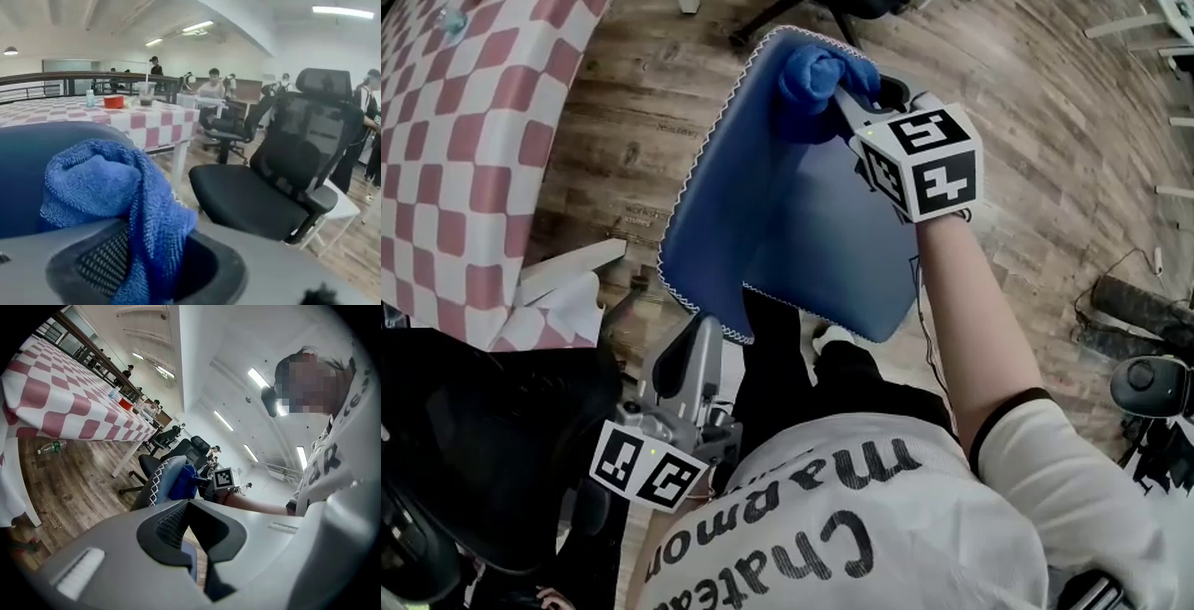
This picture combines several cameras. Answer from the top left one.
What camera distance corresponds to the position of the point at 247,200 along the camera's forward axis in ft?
2.157

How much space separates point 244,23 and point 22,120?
3566 mm

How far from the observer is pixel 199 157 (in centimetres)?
206.0

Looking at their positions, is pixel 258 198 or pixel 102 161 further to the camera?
pixel 258 198

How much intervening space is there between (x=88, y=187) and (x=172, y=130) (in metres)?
0.587

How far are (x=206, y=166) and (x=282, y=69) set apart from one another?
441.0 cm

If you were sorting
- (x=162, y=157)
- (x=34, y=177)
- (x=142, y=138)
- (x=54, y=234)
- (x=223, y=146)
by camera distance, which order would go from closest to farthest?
(x=54, y=234) < (x=34, y=177) < (x=142, y=138) < (x=223, y=146) < (x=162, y=157)

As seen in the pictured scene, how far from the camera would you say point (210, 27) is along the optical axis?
12.937 ft

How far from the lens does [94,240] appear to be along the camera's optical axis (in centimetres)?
6.1

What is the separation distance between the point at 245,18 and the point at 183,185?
10.873ft

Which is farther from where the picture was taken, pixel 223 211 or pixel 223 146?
pixel 223 146

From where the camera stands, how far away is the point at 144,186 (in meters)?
0.096

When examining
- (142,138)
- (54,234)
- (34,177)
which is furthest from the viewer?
(142,138)

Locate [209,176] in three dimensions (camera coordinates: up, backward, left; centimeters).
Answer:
(-12.2, -77.2, -9.9)

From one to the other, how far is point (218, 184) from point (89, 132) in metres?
0.682

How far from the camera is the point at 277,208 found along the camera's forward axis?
63.8 cm

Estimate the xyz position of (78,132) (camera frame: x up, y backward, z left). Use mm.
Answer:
(17, -106, 98)

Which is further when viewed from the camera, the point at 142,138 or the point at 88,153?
the point at 142,138

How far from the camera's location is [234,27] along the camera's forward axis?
2.359 metres

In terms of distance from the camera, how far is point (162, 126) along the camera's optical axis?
0.608 m

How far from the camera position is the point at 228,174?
2.728 ft

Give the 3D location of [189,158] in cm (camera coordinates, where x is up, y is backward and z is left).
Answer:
(-8.4, -195.5, 1.7)

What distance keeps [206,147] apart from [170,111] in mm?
1784
